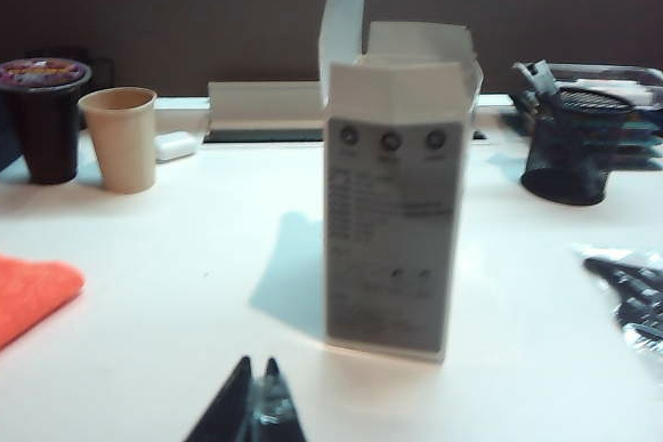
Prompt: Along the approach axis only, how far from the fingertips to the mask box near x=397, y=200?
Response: roughly 0.177 metres

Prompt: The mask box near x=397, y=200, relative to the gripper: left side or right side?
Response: right

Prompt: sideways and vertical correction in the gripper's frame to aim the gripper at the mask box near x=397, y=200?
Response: right by 0.057 metres and down by 0.074 metres

